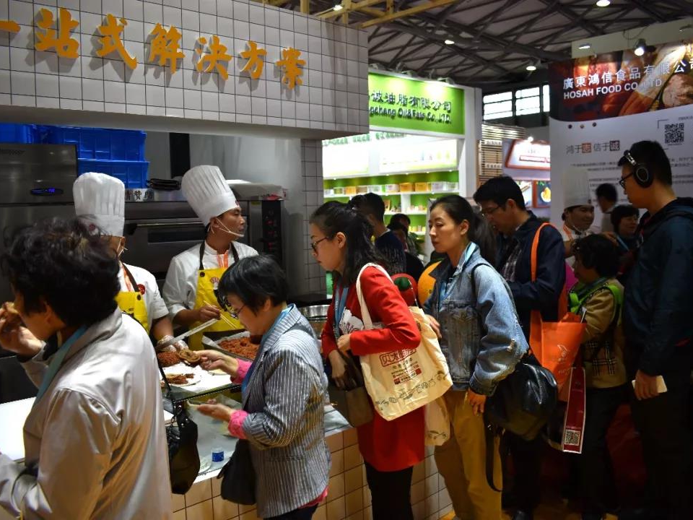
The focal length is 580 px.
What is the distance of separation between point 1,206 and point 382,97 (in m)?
5.44

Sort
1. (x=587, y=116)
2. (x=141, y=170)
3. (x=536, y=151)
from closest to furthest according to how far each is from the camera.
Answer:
(x=141, y=170), (x=587, y=116), (x=536, y=151)

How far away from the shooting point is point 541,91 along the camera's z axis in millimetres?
17658

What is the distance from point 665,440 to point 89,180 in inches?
128

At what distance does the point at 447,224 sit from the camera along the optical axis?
8.90 feet

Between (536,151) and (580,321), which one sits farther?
(536,151)

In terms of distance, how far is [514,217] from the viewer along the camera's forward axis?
10.7 feet

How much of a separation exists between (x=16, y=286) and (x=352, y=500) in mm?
2049

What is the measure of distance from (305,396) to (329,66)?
3.36 meters

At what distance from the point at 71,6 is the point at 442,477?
329 centimetres

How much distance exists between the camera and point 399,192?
11.9 meters

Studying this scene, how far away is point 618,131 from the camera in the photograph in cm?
585

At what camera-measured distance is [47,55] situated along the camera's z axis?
3.25 m

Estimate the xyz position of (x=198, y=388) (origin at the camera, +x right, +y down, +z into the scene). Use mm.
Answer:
(-604, 525, 2412)

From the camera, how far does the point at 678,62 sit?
17.8 ft

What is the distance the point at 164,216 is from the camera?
4.61 metres

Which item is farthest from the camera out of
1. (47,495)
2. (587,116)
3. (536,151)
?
(536,151)

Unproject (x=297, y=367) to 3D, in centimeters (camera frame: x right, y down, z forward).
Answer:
(-15, 34, 183)

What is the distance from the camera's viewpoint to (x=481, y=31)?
11557mm

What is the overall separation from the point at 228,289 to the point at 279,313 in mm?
186

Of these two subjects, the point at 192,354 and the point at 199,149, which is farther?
the point at 199,149

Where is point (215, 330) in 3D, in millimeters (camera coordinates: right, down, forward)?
(-791, 426, 3556)

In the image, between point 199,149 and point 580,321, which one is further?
point 199,149
